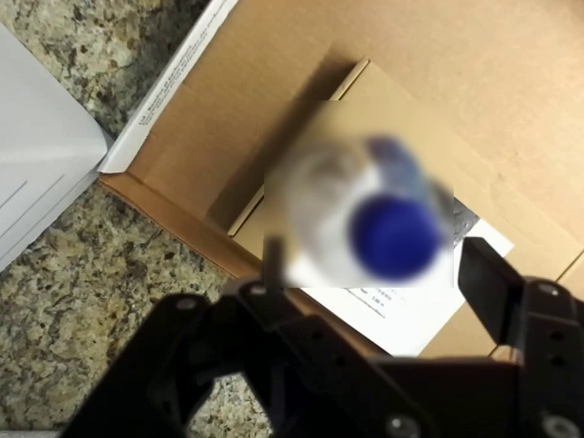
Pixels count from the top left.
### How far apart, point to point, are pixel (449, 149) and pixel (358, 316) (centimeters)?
About 14.4cm

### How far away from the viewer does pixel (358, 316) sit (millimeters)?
About 348mm

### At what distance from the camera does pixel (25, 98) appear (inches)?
About 10.0in

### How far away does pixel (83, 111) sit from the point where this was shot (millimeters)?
About 326mm

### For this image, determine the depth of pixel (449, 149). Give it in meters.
About 0.326m

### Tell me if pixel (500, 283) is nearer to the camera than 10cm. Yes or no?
No

